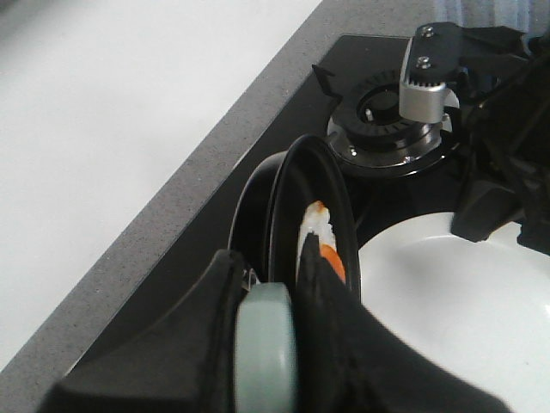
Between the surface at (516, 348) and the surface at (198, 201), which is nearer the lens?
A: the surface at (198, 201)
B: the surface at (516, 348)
B
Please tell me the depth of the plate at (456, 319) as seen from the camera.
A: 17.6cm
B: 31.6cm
B
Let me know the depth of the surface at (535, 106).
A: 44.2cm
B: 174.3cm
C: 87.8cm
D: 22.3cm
D
